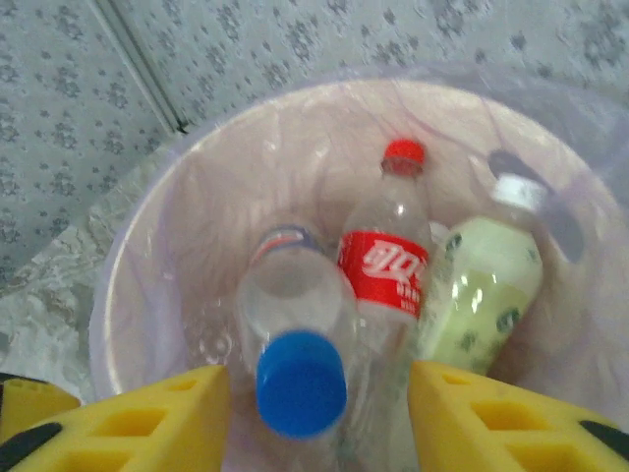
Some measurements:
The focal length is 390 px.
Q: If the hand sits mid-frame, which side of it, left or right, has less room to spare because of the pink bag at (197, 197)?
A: Left.
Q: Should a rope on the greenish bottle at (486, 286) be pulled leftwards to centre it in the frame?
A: Yes.
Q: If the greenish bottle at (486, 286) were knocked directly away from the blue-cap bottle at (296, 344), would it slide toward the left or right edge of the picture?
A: Right.
